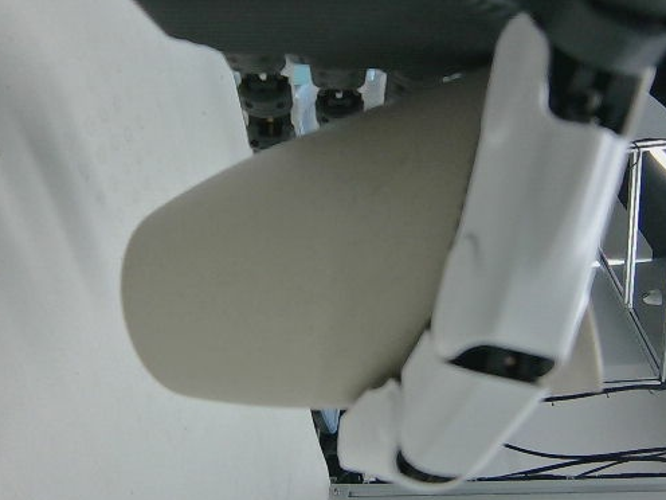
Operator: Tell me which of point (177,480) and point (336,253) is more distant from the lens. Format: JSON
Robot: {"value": "point (177,480)"}
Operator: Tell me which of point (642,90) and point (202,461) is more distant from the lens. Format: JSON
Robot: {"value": "point (202,461)"}
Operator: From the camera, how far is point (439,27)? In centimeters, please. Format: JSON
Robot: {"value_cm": 8.6}
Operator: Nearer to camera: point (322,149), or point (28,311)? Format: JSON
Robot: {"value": "point (322,149)"}
